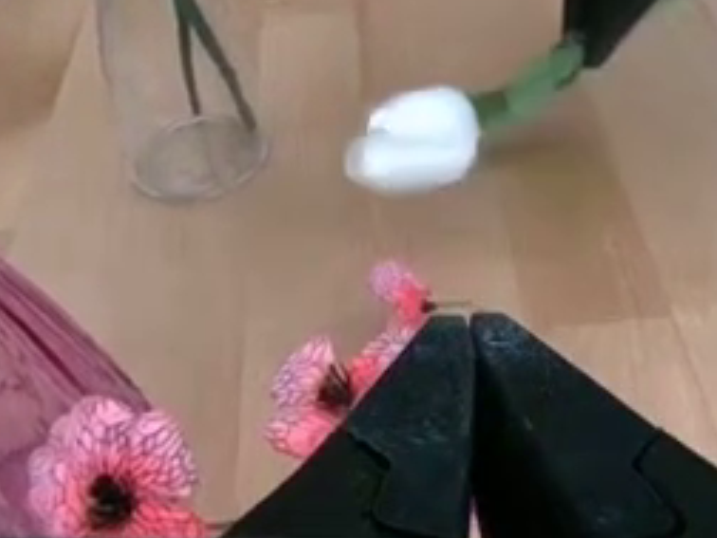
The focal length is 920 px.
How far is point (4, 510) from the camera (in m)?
0.221
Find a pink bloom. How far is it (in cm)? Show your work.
Pixel: (109, 462)
Edge pixels: (29, 469), (194, 469)
Span in the image = 194 - 29 = 165 px
Actual span ~ 3.2 cm
Depth = focal length * actual span / span in the image = 920 * 3.2 / 165 = 17.8 cm
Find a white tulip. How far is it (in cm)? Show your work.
Pixel: (413, 155)
Edge pixels: (348, 155), (479, 129)
Span in the image = sqrt((479 - 348)**2 + (155 - 129)**2) = 134 px
Actual span ~ 5.1 cm
Depth = focal length * actual span / span in the image = 920 * 5.1 / 134 = 35.0 cm
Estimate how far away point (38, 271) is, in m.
0.348
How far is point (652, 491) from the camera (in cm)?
6.5
